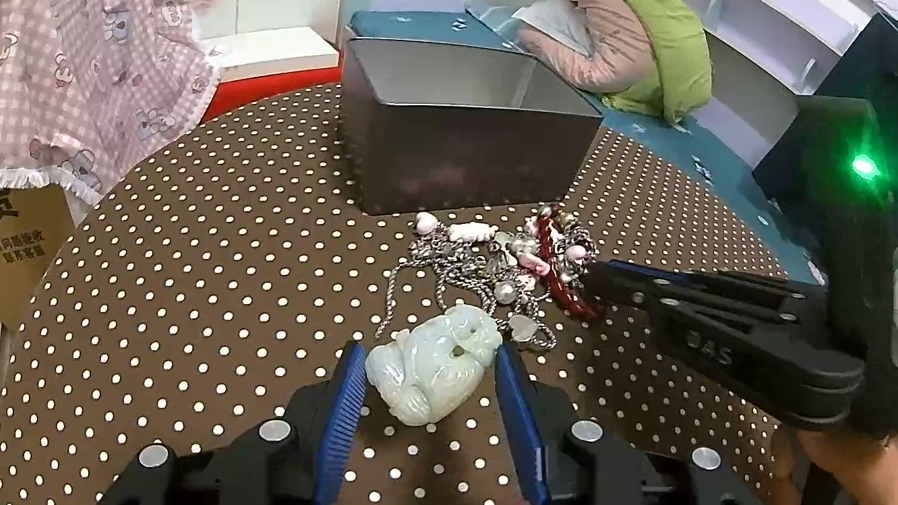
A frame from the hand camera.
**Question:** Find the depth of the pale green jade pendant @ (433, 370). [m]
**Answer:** 0.117 m

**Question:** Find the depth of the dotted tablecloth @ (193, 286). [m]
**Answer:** 0.169 m

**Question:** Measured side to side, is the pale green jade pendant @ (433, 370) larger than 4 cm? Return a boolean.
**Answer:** false

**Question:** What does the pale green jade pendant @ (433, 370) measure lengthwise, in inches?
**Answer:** 1.6 in

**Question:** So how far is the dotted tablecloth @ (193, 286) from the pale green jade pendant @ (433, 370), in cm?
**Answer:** 12.3 cm

